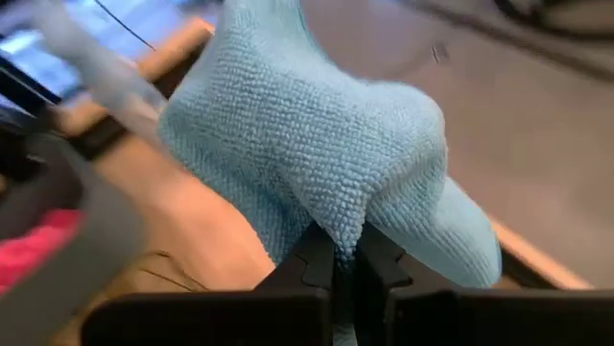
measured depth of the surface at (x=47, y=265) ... 0.3 m
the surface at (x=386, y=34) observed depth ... 1.7 m
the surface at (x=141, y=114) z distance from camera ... 0.4 m
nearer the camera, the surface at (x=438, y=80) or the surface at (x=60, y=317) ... The surface at (x=60, y=317)
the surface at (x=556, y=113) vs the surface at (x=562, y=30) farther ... The surface at (x=562, y=30)
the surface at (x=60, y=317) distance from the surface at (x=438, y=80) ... 1.6 m
